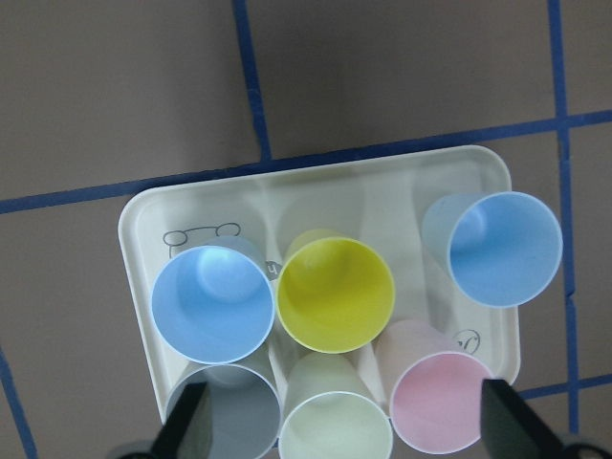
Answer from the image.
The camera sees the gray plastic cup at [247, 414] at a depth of 29.1cm.
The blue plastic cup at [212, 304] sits 32.8cm from the camera.
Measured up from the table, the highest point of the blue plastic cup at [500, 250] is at 8.6cm.
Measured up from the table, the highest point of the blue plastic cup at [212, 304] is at 8.5cm.
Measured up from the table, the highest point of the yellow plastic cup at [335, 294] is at 8.6cm.
